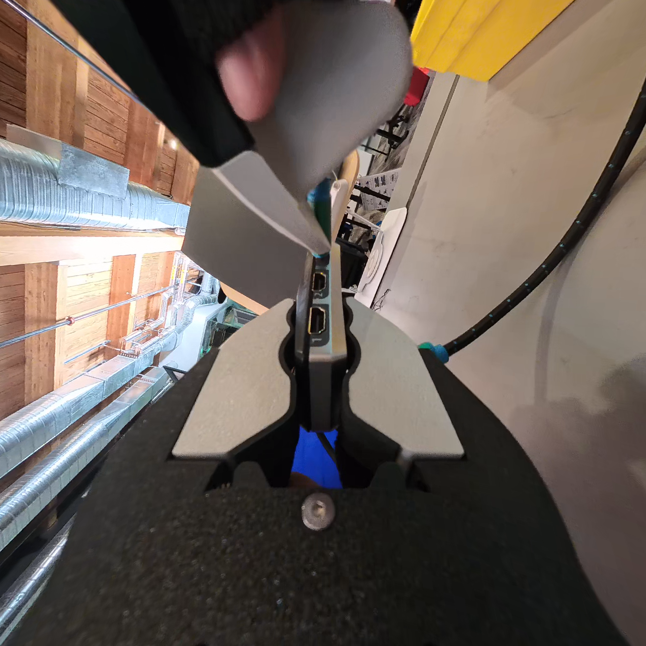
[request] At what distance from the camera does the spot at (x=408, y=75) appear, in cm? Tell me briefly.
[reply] From the viewpoint of this photo, the spot at (x=408, y=75) is 7.1 cm away.
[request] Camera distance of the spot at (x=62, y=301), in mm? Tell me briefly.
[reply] Looking through the camera, the spot at (x=62, y=301) is about 2920 mm away.
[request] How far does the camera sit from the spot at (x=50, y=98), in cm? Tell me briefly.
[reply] The camera is separated from the spot at (x=50, y=98) by 228.9 cm.
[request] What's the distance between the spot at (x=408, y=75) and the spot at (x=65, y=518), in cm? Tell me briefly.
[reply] From the spot at (x=408, y=75) to the spot at (x=65, y=518) it is 603.6 cm.
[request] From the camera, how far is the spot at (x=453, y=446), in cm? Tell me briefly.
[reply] In this image, the depth of the spot at (x=453, y=446) is roughly 6.4 cm.
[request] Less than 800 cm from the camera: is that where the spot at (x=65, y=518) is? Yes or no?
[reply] yes
